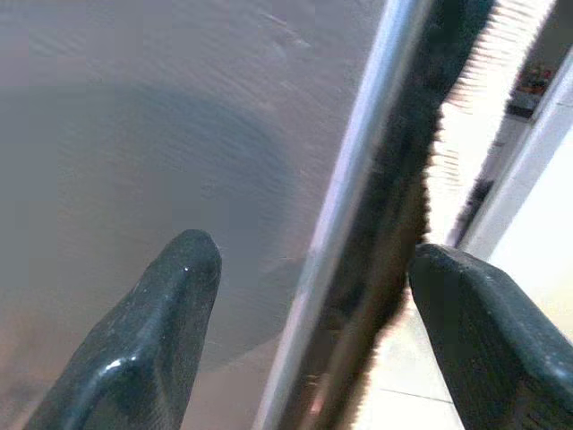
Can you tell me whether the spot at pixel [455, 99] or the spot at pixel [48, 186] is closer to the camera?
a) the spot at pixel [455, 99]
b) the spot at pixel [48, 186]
a
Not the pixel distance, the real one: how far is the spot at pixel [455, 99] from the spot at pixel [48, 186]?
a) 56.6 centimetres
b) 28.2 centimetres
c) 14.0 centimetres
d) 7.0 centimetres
c
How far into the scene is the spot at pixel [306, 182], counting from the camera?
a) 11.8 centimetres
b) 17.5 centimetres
a
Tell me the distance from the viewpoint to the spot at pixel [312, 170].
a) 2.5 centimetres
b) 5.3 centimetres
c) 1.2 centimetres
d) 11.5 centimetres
d
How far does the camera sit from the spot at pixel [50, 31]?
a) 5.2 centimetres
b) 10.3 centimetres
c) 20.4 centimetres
b
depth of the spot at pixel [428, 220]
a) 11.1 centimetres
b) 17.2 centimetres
a
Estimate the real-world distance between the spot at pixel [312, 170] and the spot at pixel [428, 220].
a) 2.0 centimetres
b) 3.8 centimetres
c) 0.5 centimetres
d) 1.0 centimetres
b
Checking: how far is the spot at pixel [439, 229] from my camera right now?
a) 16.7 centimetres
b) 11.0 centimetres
b
